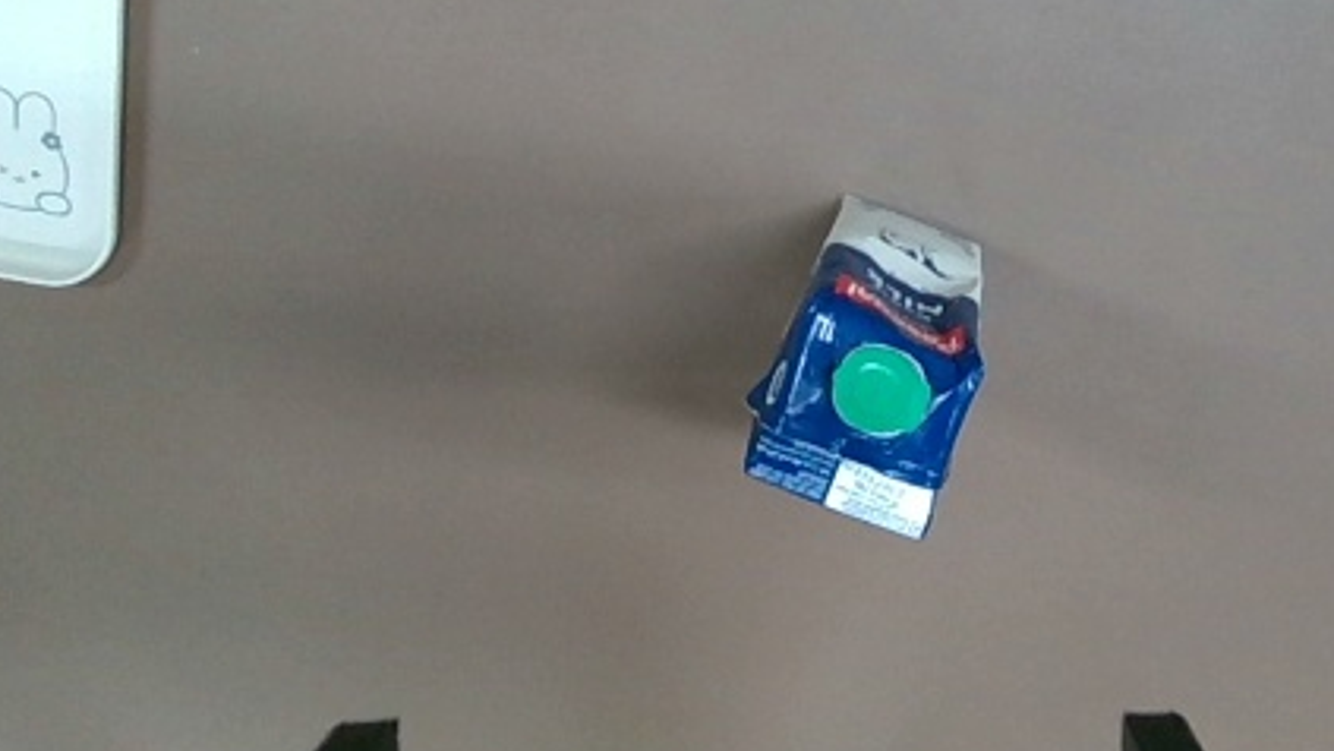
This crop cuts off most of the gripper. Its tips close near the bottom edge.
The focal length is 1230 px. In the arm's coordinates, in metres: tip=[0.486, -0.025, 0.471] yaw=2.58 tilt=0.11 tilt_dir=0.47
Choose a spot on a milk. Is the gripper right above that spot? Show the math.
Milk: at (868, 367)
Going straight down, the gripper lands at: (856, 262)
Gap right in the image ≈ 0.006 m
Gap up in the image ≈ -0.027 m
Image right, in the arm's axes = (cos(yaw), sin(yaw)) = (cos(2.58), sin(2.58)) = (-0.846, 0.533)
Image up, in the arm's axes = (-sin(yaw), cos(yaw)) = (-0.533, -0.846)
Move = gap right × image right + gap up × image up = 0.006 × (-0.846, 0.533) + (-0.027) × (-0.533, -0.846) = (0.009, 0.026) m
Goal = tip + move = (0.486, -0.025) + (0.009, 0.026) = (0.495, 0.001) m
Length of the move = √(0.009² + 0.026²) = 0.028 m
Lined up (within 0.02 m)? 0.028 ≥ 0.02, so no
